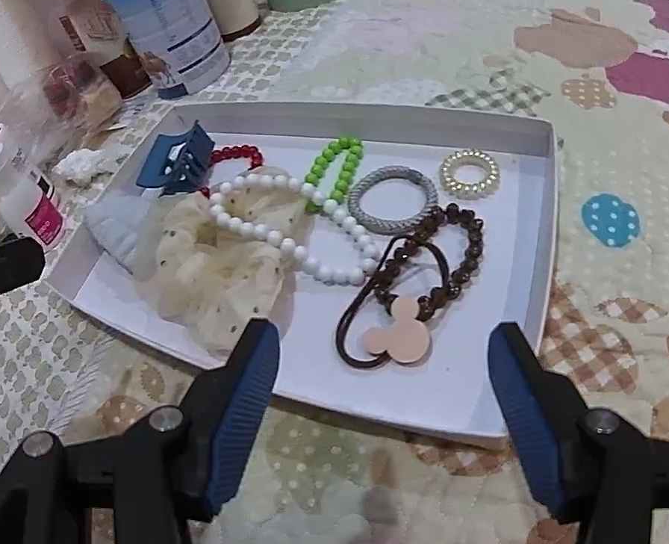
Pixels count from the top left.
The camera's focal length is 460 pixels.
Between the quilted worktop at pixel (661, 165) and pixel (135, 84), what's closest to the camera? The quilted worktop at pixel (661, 165) is the nearer one.
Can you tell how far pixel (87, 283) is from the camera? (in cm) That's 34.0 centimetres.
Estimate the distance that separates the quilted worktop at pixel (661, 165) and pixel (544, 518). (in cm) It comes to 24.8 centimetres.
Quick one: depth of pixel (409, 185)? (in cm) It's about 30.6 centimetres away.
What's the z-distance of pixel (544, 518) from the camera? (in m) Roughly 0.177 metres from the viewpoint.
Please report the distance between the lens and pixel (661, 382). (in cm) Estimated at 19.1 centimetres.
